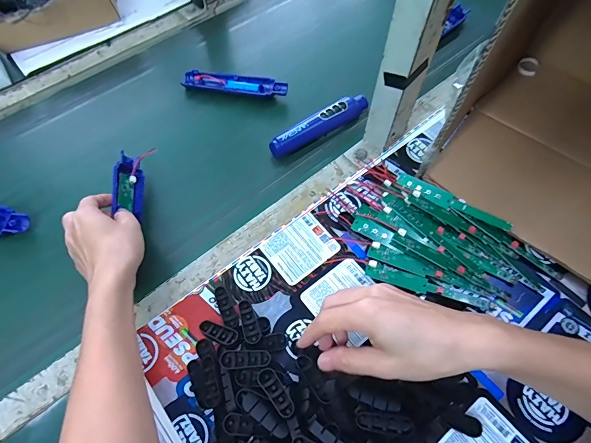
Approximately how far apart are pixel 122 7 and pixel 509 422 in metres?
0.868

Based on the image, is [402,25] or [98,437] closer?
[98,437]

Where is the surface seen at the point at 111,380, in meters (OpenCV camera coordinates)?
(-0.136, 0.118, 0.267)

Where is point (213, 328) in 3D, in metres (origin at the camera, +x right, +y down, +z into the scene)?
(-0.087, 0.113, 0.380)

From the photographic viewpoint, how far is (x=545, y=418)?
0.346 meters

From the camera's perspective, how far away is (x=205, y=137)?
59.6cm

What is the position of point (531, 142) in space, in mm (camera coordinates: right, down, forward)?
(337, -113, 515)

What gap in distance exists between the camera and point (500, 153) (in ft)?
1.764

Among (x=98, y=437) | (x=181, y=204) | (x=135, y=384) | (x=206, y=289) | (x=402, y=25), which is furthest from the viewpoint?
(x=181, y=204)

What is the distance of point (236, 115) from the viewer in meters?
0.592

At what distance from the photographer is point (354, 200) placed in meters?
0.469

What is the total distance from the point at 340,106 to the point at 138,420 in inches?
18.16

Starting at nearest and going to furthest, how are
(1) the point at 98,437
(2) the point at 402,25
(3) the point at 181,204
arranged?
1. (1) the point at 98,437
2. (2) the point at 402,25
3. (3) the point at 181,204

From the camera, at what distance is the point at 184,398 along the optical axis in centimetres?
35.9

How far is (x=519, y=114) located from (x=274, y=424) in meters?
0.534

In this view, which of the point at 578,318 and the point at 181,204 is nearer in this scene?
the point at 578,318

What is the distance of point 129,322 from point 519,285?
41.1 centimetres

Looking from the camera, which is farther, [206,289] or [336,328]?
[206,289]

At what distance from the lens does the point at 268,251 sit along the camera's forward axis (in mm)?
434

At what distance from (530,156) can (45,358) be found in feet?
2.328

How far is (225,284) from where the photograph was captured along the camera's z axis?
0.414 metres

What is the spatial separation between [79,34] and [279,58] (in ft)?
1.212

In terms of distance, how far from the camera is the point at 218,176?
0.602 meters
